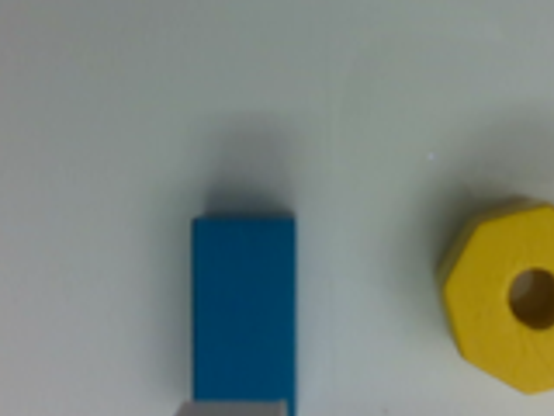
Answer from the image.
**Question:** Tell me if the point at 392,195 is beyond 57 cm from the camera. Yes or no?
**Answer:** no

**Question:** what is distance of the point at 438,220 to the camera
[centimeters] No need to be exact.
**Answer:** 32 cm

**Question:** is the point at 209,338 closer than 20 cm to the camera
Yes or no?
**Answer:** no

